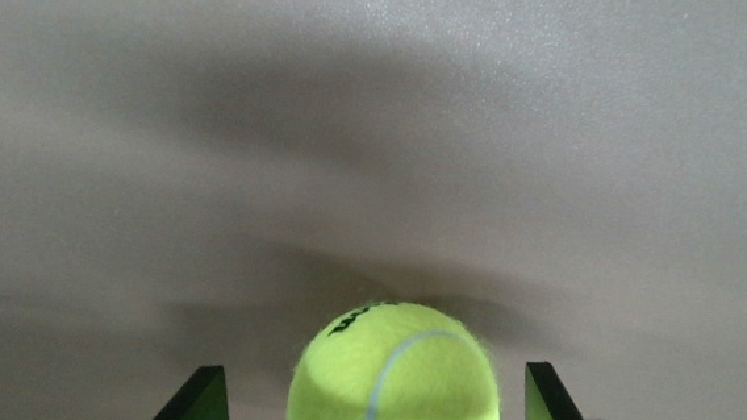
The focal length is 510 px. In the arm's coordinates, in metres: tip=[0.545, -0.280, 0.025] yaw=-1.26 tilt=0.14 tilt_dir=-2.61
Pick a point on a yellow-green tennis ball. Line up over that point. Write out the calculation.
Yellow-green tennis ball: at (395, 406)
Spot straight below the gripper: (377, 382)
Gap right in the image ≈ 0.006 m
Gap up in the image ≈ 0.014 m, ignoring height (the point only appears below the landing spot because of the viewpoint)
Image right, in the arm's axes = (cos(yaw), sin(yaw)) = (cos(-1.26), sin(-1.26)) = (0.306, -0.952)
Image up, in the arm's axes = (-sin(yaw), cos(yaw)) = (0.952, 0.306)
Move = gap right × image right + gap up × image up = 0.006 × (0.306, -0.952) + 0.014 × (0.952, 0.306) = (0.015, -0.001) m
Goal = tip + move = (0.545, -0.280) + (0.015, -0.001) = (0.560, -0.281) m
Distance to move = √(0.015² + (-0.001)²) = 0.015 m
Already lined up (within 0.02 m)? 0.015 < 0.02, so yes
